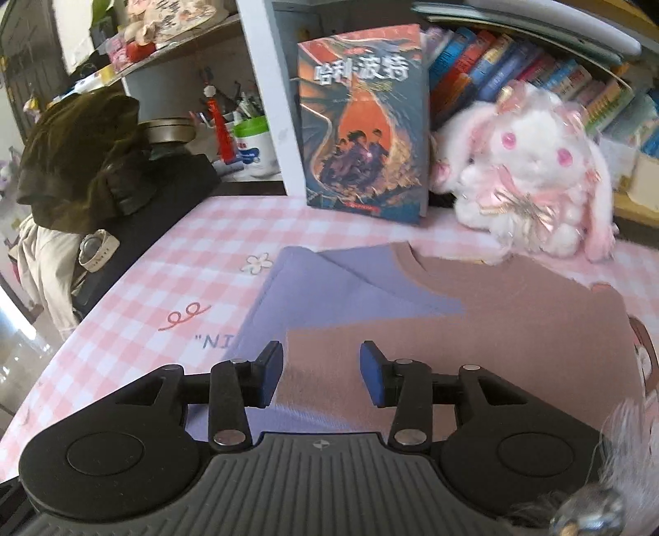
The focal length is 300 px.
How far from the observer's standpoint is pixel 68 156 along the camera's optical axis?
13.44 inches

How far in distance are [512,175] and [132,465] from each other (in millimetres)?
340

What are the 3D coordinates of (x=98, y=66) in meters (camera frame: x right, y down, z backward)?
(-0.627, -0.593, -0.549)

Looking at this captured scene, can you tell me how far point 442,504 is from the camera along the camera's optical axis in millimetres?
37

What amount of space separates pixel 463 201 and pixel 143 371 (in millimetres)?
378

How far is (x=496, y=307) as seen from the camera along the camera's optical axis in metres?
0.232

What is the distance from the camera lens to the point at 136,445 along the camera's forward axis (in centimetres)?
4.8

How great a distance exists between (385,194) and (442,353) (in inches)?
7.82

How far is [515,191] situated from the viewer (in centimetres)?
25.8

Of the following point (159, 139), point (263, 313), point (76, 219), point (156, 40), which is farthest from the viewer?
point (159, 139)

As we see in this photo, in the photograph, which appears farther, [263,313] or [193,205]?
[193,205]

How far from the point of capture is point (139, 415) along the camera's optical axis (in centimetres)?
5.7

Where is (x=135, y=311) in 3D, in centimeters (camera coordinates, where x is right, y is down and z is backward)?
(-21.8, 4.4, -32.0)

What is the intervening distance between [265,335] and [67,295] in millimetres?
353

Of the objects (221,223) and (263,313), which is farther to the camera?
(221,223)

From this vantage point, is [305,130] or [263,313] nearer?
[263,313]

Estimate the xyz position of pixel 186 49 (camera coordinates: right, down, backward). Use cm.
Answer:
(-28.9, -49.3, -49.2)

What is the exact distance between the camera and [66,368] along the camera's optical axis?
10.45 inches

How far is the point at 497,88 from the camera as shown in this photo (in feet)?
0.979

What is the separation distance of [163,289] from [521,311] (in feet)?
1.259

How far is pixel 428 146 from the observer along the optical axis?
329 millimetres

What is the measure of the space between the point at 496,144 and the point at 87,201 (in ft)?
1.842

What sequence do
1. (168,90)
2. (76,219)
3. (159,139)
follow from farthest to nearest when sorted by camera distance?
(168,90) → (159,139) → (76,219)
